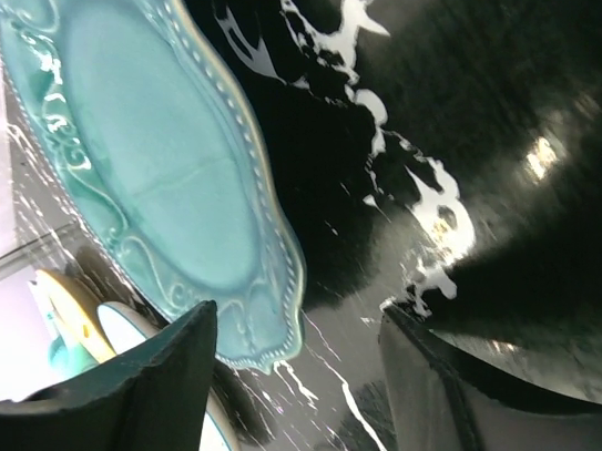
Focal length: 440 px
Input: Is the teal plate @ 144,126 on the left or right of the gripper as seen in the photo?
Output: That's left.
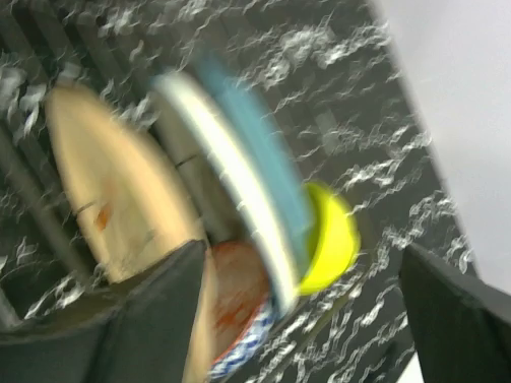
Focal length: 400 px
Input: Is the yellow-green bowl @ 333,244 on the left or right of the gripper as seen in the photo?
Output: That's right.
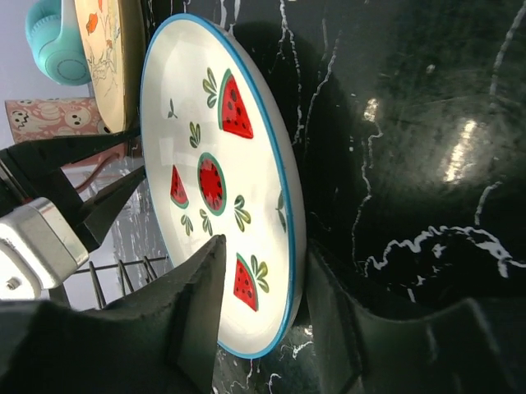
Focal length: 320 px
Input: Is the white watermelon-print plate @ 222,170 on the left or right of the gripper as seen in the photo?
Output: That's left.
